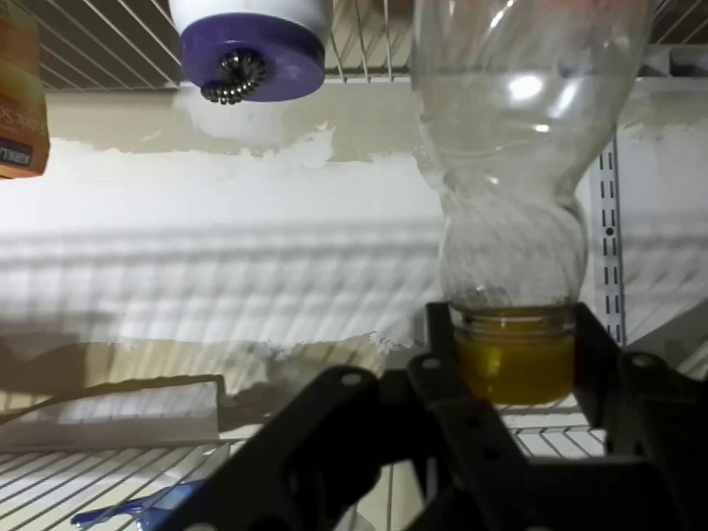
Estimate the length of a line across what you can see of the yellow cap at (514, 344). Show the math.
Real size: about 2.7 cm
Edge pixels: (513, 405), (515, 308)
Size in the image = sqrt((515 - 513)^2 + (405 - 308)^2) = 97 px
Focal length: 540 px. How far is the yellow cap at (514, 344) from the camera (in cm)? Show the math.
Distance = focal length * real size / size in the image = 540 * 2.7 / 97 = 15.0 cm
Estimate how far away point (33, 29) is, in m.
0.42
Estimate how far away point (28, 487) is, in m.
0.49
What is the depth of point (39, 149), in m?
0.42
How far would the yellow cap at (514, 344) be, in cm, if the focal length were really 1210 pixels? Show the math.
Distance = focal length * real size / size in the image = 1210 * 2.7 / 97 = 33.7 cm
